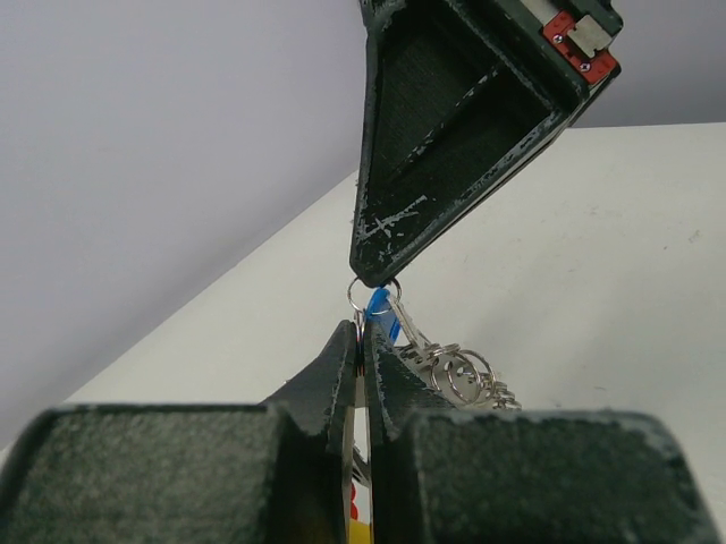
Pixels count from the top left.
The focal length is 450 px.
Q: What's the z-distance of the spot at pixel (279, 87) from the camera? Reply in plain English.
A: About 27.4 inches.
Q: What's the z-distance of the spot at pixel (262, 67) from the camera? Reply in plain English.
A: About 26.5 inches.
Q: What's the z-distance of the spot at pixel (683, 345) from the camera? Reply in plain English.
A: About 11.7 inches.
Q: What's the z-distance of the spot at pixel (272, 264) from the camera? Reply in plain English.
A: About 24.9 inches.
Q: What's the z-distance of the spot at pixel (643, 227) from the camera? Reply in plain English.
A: About 15.7 inches.
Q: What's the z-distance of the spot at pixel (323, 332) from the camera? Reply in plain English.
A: About 18.4 inches.
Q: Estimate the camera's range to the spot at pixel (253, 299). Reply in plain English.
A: About 22.7 inches.
